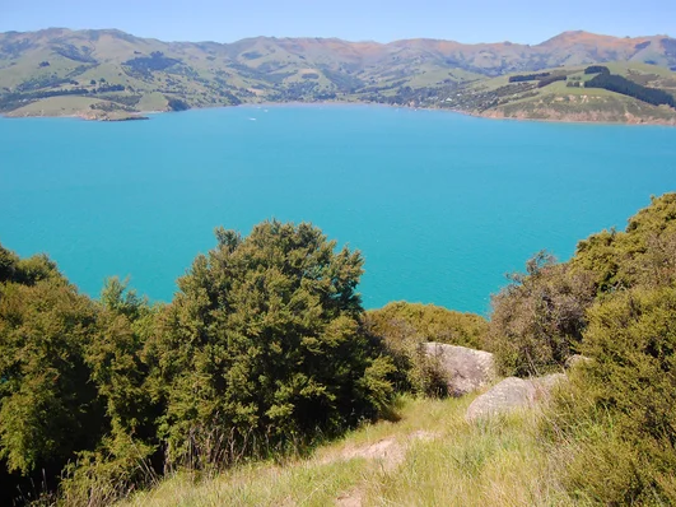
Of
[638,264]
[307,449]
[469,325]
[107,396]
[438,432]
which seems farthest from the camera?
[469,325]

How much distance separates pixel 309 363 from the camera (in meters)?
17.3

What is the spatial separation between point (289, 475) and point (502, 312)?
16512 mm

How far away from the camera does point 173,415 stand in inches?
636

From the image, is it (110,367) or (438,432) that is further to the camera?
(110,367)

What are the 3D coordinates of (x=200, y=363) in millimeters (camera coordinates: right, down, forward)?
(-4929, 3954, 15606)

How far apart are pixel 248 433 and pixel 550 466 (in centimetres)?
1215

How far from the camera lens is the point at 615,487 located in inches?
190

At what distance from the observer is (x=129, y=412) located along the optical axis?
16.3 meters

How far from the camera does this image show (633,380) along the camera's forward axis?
19.7 feet

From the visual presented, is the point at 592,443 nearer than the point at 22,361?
Yes

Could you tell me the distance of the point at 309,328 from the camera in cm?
1703

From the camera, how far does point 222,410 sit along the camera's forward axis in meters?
15.5

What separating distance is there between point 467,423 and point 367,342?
1096 centimetres

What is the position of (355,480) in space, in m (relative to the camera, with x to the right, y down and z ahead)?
(0.29, 3.76, 7.18)

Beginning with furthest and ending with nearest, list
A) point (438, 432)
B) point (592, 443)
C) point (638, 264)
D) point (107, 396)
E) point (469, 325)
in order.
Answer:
point (469, 325) → point (638, 264) → point (107, 396) → point (438, 432) → point (592, 443)

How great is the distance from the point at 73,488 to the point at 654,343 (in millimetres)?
16237

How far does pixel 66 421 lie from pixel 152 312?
23.7ft

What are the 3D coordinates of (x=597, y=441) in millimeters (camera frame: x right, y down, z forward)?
(3289, 2381, 5493)

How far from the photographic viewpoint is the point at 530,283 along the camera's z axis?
71.7ft

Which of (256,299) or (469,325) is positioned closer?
(256,299)

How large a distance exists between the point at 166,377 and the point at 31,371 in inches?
173

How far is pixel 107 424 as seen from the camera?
54.0ft
